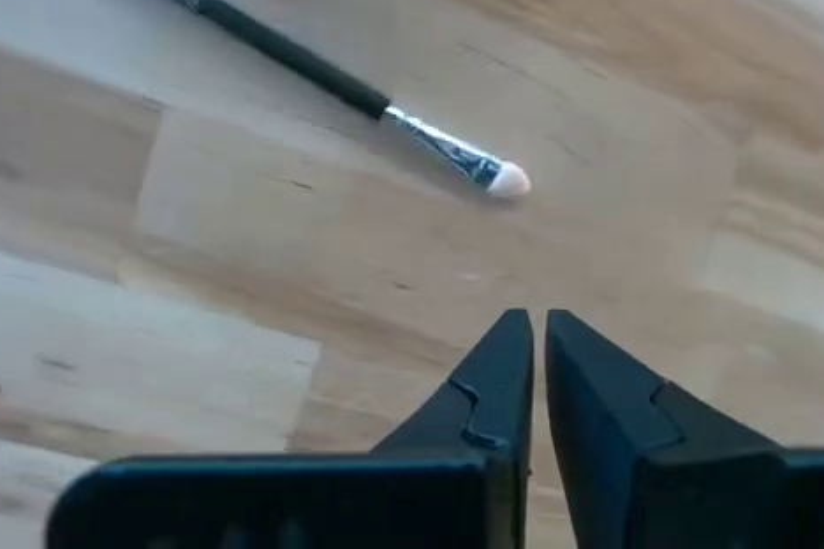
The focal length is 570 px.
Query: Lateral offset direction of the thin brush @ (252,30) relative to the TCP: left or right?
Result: Left
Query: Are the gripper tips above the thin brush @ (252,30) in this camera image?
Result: No
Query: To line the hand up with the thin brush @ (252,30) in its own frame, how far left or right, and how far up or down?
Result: 6.4 cm to the left, 5.4 cm up
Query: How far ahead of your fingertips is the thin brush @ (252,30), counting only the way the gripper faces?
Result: Roughly 4.0 cm
